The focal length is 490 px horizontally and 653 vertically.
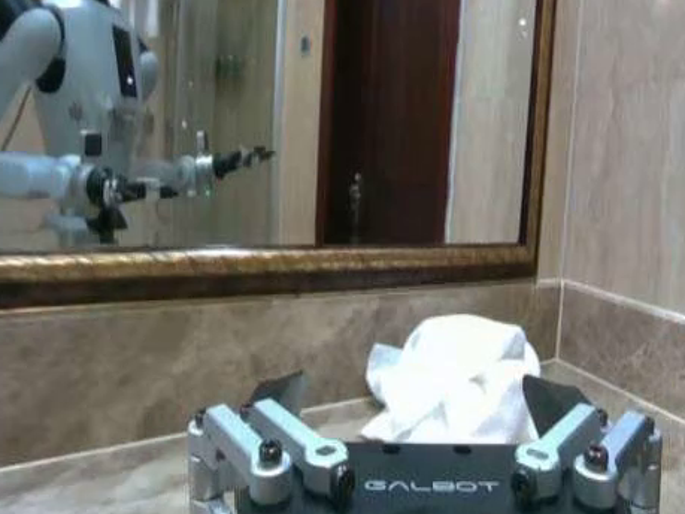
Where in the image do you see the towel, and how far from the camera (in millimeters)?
(451, 380), 589 millimeters

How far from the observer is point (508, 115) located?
1034 mm

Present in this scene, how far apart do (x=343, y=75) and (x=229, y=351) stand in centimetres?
126.2

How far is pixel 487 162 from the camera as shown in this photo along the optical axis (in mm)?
1087

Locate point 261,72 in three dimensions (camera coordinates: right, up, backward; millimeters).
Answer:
(-363, 634, -2256)

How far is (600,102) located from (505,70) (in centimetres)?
25.0

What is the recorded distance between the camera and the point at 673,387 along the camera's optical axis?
71.2 cm

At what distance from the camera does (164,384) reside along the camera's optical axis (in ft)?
1.97

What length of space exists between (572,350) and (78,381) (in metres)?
0.78

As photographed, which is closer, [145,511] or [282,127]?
[145,511]

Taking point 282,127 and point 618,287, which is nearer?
point 618,287

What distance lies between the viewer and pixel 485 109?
42.96 inches

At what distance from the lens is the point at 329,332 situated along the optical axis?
2.273 feet

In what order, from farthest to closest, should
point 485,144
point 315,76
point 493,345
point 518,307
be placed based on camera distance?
1. point 315,76
2. point 485,144
3. point 518,307
4. point 493,345

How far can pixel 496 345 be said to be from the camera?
0.62 m

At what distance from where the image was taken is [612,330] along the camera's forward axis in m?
0.80

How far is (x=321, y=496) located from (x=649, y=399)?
0.80 metres

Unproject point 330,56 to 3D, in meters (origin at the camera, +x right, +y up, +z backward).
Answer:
(-0.039, 0.540, -1.740)
